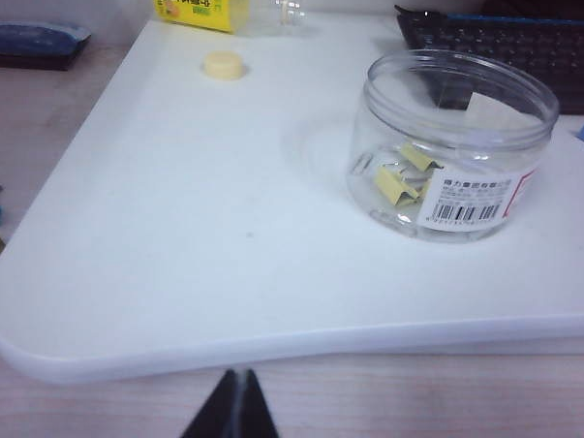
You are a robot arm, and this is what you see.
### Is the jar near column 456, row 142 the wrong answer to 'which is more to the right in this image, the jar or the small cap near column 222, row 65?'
no

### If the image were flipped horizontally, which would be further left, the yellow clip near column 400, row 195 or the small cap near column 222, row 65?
the yellow clip

